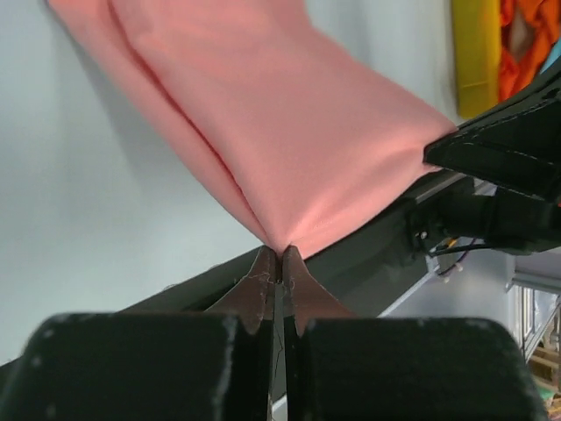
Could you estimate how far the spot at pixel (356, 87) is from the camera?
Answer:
24.3 centimeters
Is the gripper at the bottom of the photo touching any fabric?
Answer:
Yes, it is.
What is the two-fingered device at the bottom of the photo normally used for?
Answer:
It is used to grasp and hold objects so they can be moved.
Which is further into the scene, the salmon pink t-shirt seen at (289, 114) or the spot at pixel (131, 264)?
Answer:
the spot at pixel (131, 264)
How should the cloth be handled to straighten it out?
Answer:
Hold it by opposite edges and pull gently.
